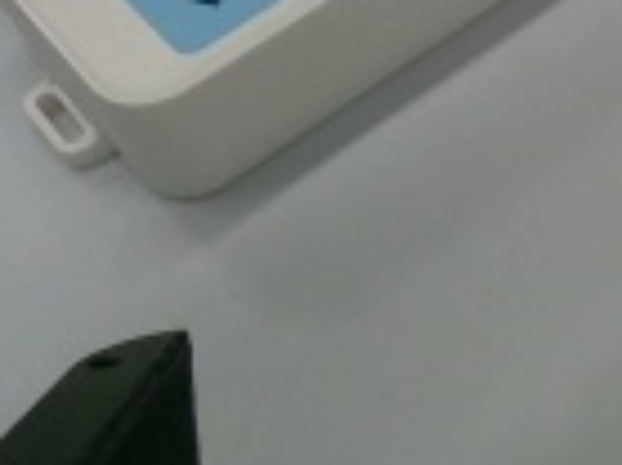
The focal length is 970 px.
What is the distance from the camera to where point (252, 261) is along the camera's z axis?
0.606 feet

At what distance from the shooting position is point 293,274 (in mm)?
181

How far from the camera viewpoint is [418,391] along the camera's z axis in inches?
6.44

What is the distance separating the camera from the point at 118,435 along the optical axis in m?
0.08

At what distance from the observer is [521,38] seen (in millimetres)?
205

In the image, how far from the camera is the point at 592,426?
6.06 inches

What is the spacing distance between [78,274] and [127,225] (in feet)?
0.04

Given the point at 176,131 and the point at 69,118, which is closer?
the point at 176,131

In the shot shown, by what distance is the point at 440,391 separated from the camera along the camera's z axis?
6.41 inches

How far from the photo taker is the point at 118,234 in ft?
0.64

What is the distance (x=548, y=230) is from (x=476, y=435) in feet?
0.14

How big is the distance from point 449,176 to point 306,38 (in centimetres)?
3.7

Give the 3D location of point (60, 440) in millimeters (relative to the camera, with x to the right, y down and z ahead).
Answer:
(-20, 17, 78)

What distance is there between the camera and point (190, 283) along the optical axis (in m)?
0.18

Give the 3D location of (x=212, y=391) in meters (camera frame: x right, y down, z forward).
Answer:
(-0.017, 0.028, 0.171)

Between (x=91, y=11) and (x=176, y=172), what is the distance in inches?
1.26

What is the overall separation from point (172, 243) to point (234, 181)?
0.69 inches

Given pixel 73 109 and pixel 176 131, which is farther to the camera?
pixel 73 109

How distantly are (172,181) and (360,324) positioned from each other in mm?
45

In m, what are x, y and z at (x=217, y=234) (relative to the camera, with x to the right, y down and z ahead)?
(-0.017, 0.001, 0.190)
